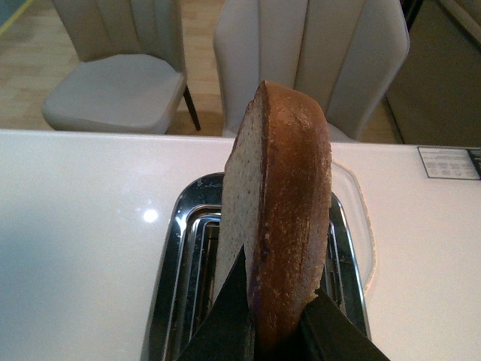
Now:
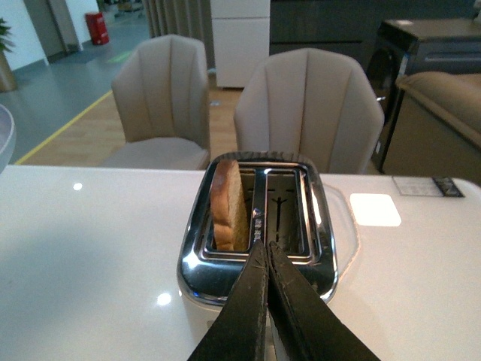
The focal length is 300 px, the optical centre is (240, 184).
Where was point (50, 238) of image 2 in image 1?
out of view
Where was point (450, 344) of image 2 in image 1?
out of view
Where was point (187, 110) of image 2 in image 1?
[153, 19]
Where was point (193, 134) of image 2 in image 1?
[163, 51]
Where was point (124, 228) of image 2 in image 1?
[72, 237]
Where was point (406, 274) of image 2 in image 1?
[430, 304]
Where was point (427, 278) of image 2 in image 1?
[455, 310]
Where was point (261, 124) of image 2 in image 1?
[250, 50]
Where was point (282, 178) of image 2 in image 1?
hidden
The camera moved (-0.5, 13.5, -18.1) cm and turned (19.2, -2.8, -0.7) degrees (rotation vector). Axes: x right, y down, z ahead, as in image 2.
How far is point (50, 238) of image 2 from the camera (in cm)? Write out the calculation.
Same point in image 1: out of view, so can't triangulate
Depth ~ 57.4 cm
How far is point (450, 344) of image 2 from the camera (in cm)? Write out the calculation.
Same point in image 1: out of view, so can't triangulate
Depth ~ 40.2 cm
